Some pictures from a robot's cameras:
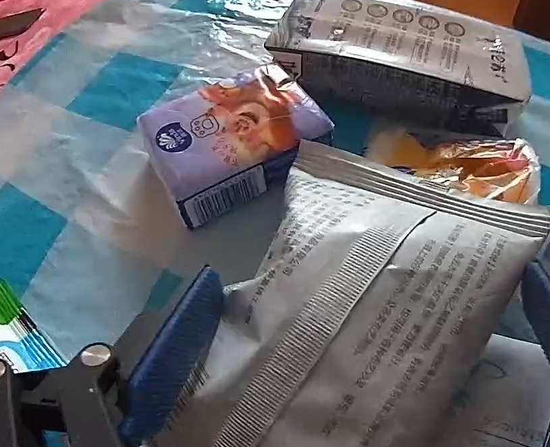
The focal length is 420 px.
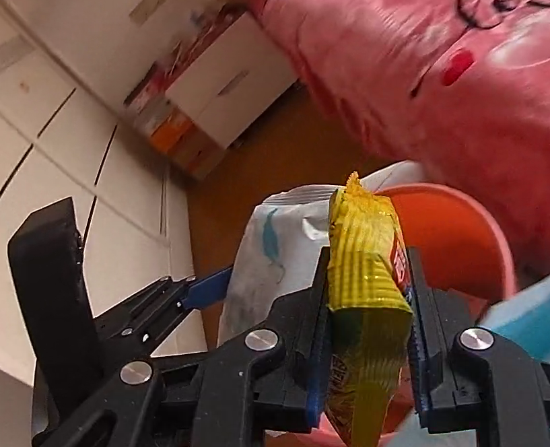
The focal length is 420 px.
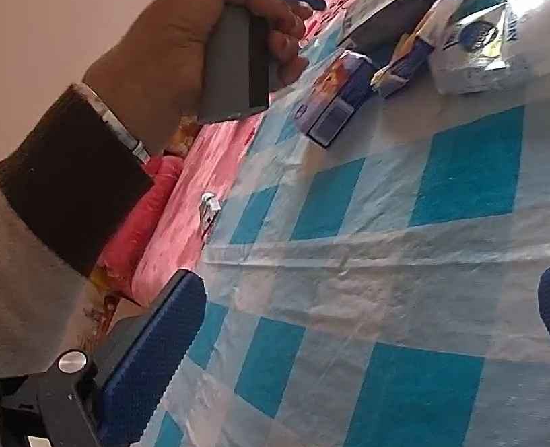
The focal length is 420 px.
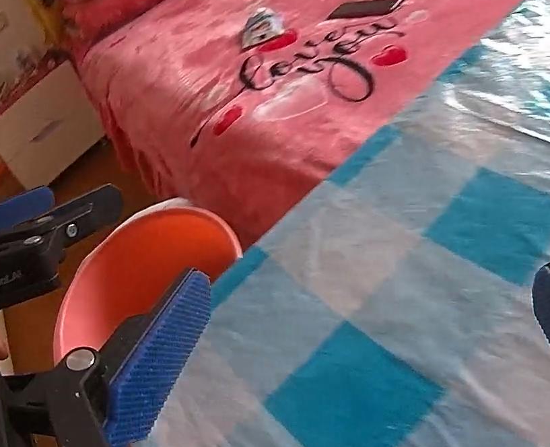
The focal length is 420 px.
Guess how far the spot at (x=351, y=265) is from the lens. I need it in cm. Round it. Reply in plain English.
The range from the camera to the spot at (x=351, y=265) is 20 centimeters.

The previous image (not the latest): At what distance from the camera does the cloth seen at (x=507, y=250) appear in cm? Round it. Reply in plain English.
Relative to the camera, the cloth seen at (x=507, y=250) sits at a depth of 13 centimeters.

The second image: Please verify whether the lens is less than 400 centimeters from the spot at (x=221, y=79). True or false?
True.

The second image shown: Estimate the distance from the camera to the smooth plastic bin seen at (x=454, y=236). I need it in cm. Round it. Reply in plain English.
The smooth plastic bin seen at (x=454, y=236) appears at a camera distance of 34 centimeters.

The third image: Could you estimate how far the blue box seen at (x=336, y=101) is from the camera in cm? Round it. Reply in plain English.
The distance between the camera and the blue box seen at (x=336, y=101) comes out to 29 centimeters.

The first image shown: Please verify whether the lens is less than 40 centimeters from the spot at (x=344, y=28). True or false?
True.

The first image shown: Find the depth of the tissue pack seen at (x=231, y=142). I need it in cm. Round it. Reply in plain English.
Along the camera's viewing axis, the tissue pack seen at (x=231, y=142) is 16 centimeters out.

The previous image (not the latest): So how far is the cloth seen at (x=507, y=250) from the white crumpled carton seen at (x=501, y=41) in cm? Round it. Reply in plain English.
The 3D distance between the cloth seen at (x=507, y=250) and the white crumpled carton seen at (x=501, y=41) comes to 10 centimeters.

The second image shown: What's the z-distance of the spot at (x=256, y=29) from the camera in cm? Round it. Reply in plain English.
Along the camera's viewing axis, the spot at (x=256, y=29) is 162 centimeters out.

